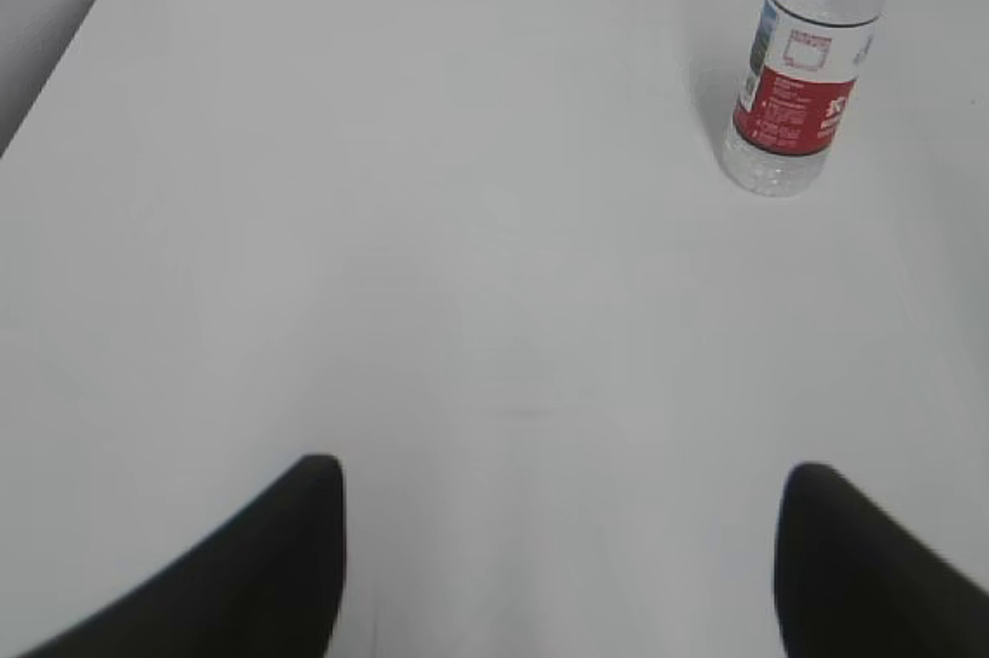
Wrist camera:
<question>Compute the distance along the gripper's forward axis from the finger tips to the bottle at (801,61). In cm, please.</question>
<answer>around 35.8 cm</answer>
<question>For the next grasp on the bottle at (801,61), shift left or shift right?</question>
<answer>right</answer>
